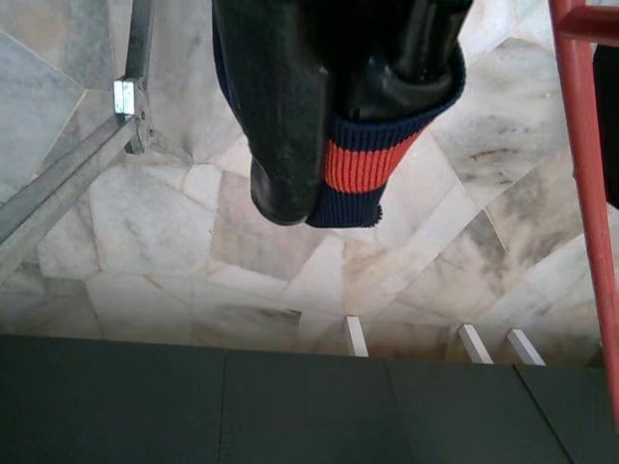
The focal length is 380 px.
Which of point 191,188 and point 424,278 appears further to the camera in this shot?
point 424,278

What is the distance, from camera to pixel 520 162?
2.900 ft

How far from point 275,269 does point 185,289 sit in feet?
0.769

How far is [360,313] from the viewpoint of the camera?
1.121 metres

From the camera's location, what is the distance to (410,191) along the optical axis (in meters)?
0.895

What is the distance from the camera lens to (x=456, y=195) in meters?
0.916

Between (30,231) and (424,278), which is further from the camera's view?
(424,278)

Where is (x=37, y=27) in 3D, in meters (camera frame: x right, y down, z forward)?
(-0.437, -0.336, 0.625)

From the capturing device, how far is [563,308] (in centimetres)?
122.8

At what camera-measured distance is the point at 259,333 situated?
1122mm

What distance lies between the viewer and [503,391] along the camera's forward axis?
0.941 meters

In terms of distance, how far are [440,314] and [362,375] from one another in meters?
0.411

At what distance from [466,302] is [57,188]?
3.624 ft

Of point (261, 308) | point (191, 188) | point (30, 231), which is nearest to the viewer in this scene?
point (30, 231)

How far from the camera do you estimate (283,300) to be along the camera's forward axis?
1053 millimetres

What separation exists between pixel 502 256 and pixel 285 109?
109.5 centimetres

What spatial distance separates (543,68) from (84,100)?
0.862 m

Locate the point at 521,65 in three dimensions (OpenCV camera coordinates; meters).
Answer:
(0.407, -0.331, 0.747)

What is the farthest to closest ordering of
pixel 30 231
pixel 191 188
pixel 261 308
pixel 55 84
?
pixel 261 308 > pixel 191 188 > pixel 55 84 > pixel 30 231

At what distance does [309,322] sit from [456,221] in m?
0.485

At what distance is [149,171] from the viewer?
2.606 ft

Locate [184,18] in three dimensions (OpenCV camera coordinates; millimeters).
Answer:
(-207, -360, 641)

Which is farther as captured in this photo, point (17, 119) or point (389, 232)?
point (389, 232)
